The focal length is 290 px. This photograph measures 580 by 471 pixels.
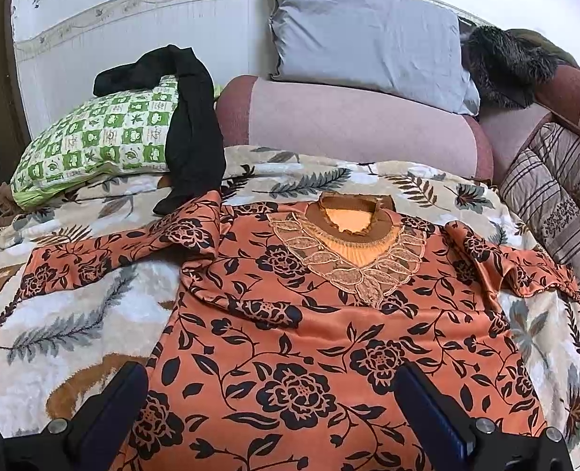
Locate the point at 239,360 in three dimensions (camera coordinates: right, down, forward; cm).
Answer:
(-5.0, 12.4, 26.6)

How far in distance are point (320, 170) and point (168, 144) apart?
0.316 metres

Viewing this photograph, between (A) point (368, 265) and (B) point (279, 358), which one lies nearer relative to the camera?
(B) point (279, 358)

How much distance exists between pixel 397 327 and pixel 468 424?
0.252 m

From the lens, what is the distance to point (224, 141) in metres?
0.659

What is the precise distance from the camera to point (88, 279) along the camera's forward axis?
32.0 centimetres

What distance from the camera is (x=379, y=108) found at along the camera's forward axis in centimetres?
67.3

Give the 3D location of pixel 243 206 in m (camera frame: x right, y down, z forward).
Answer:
(-0.079, -0.051, 0.491)

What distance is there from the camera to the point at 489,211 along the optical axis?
0.600 meters

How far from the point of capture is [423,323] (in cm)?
29.7

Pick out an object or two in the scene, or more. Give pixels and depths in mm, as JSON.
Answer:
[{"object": "grey pillow", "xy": [370, 40], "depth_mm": 648}, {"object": "green checked pillow", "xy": [100, 139], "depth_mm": 467}, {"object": "black garment", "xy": [189, 135], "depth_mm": 527}, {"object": "leaf-print blanket", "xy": [48, 333], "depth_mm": 256}]

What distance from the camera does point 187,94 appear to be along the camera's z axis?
22.08 inches

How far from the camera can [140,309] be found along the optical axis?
0.971ft

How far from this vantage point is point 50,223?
433 mm

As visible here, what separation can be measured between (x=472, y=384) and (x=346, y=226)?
12.12 inches

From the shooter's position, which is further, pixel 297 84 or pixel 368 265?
pixel 297 84

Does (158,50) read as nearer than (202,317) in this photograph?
No

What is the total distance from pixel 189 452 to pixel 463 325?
1.080ft
